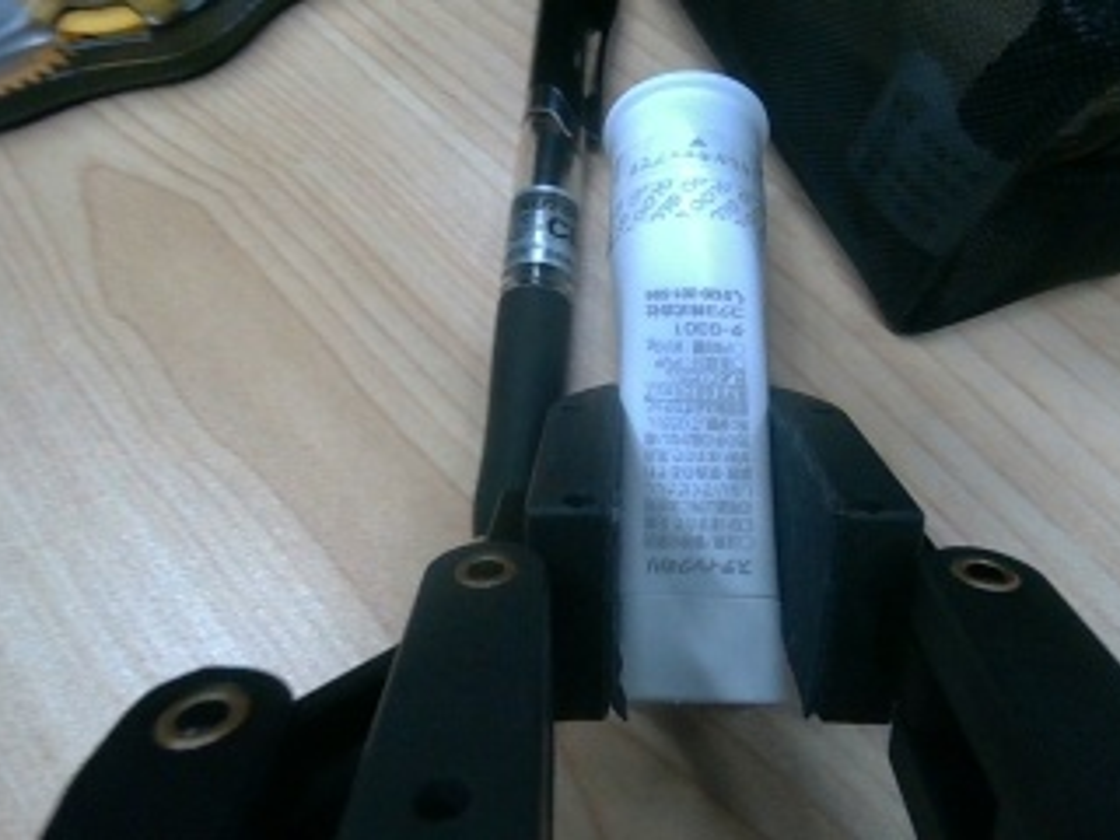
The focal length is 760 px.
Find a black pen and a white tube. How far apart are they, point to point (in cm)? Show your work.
Black pen: at (561, 117), depth ≈ 13.3 cm
White tube: at (684, 124), depth ≈ 9.6 cm
Gap in the image plane ≈ 2.4 cm
Depth gap = 13.3 − 9.6 = 3.7 cm
Straight-line distance = √(gap in the image plane² + depth gap²) = √(2.4² + 3.7²) = 4.4 cm
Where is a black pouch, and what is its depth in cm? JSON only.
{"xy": [1009, 131], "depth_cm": 8.4}
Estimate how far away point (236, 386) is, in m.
0.120
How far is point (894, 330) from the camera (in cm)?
12.3
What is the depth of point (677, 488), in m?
0.087
